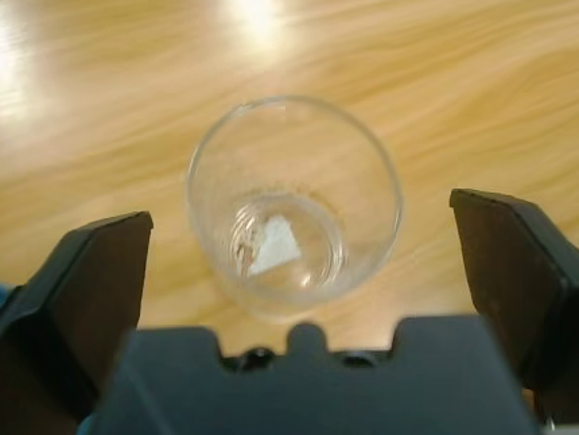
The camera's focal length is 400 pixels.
Prompt: which one closer to camera, the point at x=284, y=307 or the point at x=65, y=72?
Response: the point at x=284, y=307

Prompt: Can you estimate how far the point at x=284, y=307 is from the point at x=127, y=121 (mm)?
Response: approximately 134 mm

Prompt: For my depth test, please say which of the point at x=300, y=93 and the point at x=49, y=362 is the farther object.
Response: the point at x=300, y=93

Prompt: Which is the far one, the point at x=239, y=28 or the point at x=54, y=404?
Response: the point at x=239, y=28

Prompt: Find the distance between the point at x=127, y=121 and the camera. (Unit: mm)
Response: approximately 225 mm

Prompt: Say how far the point at x=65, y=72 is from the point at x=239, y=28. (Unit: mm)
Response: approximately 104 mm

